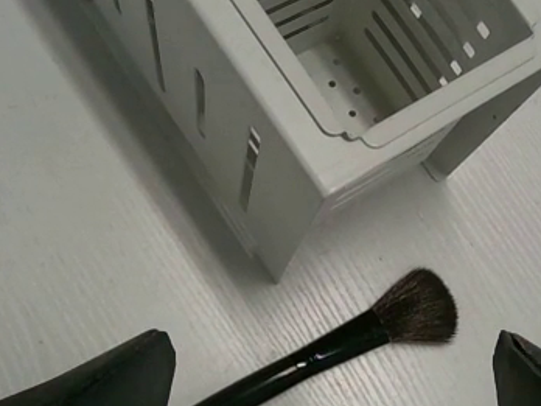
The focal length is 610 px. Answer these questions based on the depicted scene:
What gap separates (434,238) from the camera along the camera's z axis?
0.999 feet

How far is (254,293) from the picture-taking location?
11.37 inches

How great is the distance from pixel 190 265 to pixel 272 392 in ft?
0.232

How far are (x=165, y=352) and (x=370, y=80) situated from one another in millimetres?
192

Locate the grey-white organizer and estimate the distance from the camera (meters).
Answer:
(218,100), 0.208 meters

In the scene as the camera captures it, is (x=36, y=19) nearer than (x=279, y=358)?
No

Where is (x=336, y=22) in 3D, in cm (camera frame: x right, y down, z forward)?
(3.1, -8.3, 29.2)

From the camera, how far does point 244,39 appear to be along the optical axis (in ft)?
0.591

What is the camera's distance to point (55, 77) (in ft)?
1.031

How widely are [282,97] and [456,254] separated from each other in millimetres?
166

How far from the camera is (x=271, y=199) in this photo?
218mm

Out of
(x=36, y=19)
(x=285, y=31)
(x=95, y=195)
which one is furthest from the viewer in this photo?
(x=36, y=19)

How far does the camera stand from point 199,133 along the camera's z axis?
0.260 metres

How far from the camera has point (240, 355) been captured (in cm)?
27.9

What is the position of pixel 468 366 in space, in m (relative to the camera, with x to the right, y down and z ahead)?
(0.098, 0.080, 0.285)

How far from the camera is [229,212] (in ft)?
0.975

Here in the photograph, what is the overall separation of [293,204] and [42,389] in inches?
4.22

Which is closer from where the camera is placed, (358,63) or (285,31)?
(285,31)
